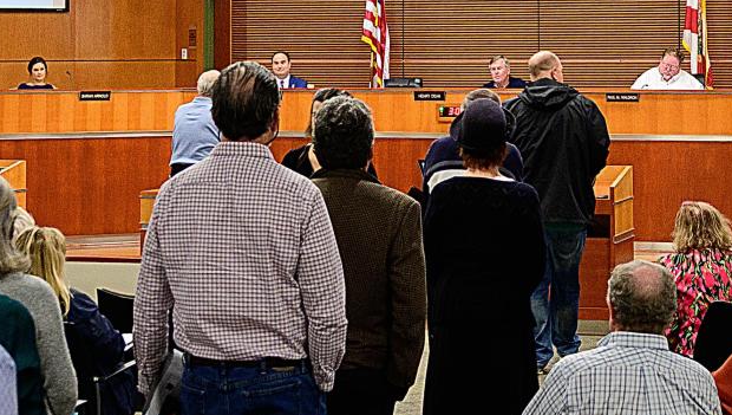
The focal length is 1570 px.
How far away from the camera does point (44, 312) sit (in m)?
3.23

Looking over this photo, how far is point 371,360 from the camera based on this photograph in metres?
4.14

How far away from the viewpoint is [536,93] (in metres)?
8.06

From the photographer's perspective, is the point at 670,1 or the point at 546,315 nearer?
the point at 546,315

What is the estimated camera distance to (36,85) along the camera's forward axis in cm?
1456

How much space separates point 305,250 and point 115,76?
13.7 metres

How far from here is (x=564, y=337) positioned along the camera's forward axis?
804 cm

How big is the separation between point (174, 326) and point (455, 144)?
3224mm

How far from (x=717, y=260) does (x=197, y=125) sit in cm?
385

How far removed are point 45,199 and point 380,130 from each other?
3.04 m

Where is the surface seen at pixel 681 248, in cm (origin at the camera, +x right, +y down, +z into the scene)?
(116, 15, 583)

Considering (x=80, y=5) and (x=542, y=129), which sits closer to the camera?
(x=542, y=129)

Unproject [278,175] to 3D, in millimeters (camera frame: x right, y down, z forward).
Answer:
(-203, -73, 3607)

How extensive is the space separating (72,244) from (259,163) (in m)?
9.99

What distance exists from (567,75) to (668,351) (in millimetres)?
12141

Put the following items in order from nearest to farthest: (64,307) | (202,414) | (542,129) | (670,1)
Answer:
(202,414) < (64,307) < (542,129) < (670,1)

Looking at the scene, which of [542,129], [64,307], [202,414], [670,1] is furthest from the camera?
[670,1]

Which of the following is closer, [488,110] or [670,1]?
[488,110]

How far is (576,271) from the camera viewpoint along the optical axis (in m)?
8.07

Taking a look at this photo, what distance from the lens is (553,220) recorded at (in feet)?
26.2

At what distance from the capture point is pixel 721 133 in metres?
13.0

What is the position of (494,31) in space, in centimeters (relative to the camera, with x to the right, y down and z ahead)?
(127, -174, 1556)

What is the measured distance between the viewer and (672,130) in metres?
13.0
